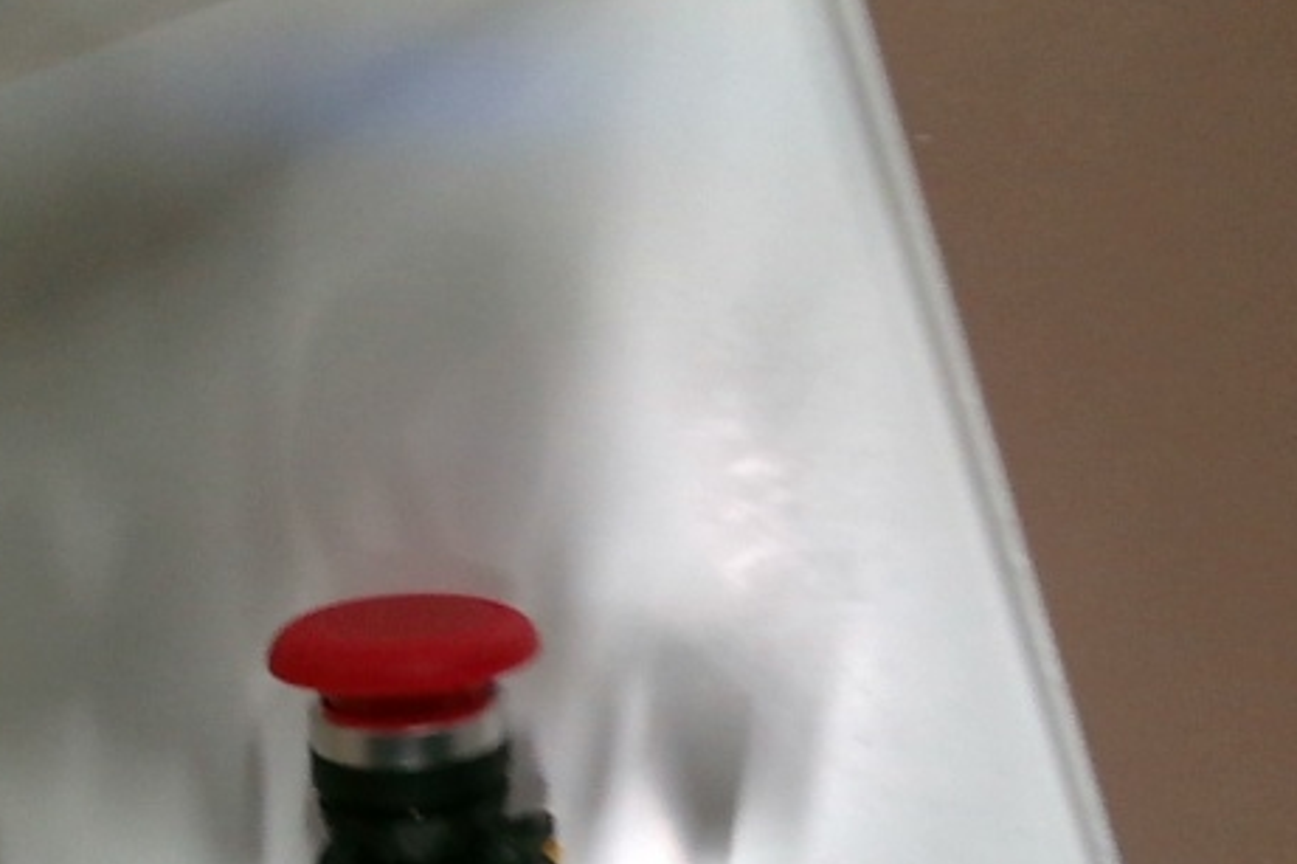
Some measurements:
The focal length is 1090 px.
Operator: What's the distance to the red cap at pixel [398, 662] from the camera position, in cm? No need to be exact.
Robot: 16cm
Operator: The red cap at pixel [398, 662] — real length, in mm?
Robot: 39mm
